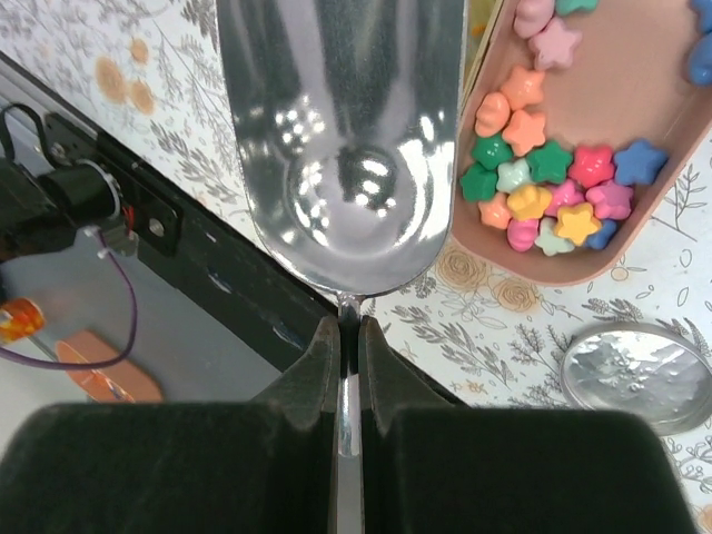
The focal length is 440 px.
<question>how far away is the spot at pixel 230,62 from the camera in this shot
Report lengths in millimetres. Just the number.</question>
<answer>107</answer>
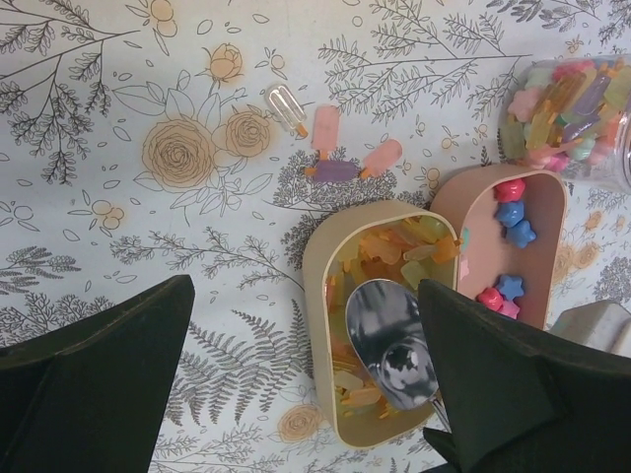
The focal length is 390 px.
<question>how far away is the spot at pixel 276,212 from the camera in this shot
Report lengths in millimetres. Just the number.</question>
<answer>251</answer>
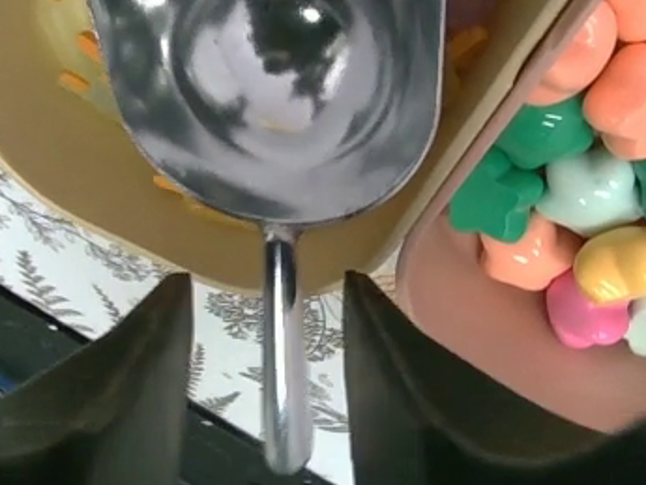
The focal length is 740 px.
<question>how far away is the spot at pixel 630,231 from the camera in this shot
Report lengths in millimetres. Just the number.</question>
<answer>160</answer>
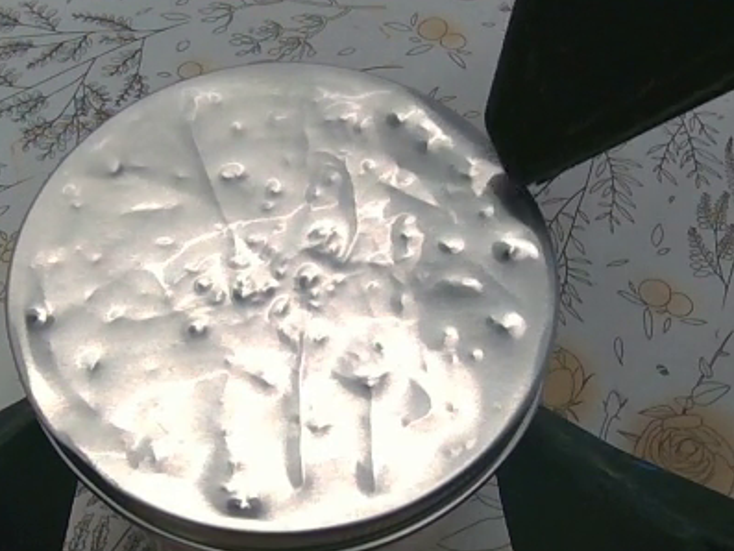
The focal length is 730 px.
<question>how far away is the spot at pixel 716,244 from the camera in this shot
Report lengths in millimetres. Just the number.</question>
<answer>240</answer>
